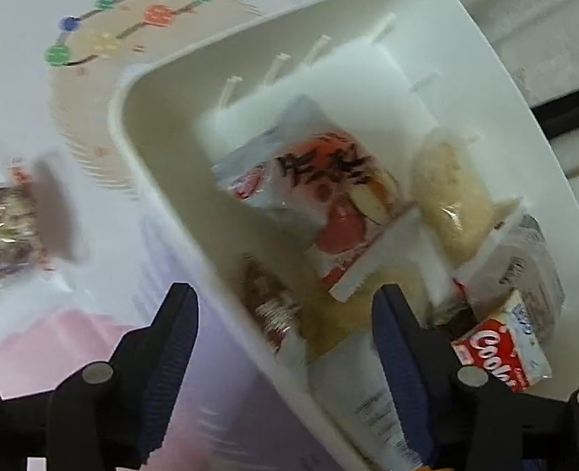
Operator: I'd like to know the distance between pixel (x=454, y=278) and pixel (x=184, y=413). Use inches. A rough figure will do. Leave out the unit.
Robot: 8
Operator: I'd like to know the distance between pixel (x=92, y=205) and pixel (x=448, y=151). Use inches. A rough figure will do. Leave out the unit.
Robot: 10
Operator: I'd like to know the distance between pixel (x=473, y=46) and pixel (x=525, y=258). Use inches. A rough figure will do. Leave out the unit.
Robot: 6
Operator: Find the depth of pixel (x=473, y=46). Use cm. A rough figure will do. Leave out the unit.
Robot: 26
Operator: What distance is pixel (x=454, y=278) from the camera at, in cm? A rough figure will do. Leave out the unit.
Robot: 28
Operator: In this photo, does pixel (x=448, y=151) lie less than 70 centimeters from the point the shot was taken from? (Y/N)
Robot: Y
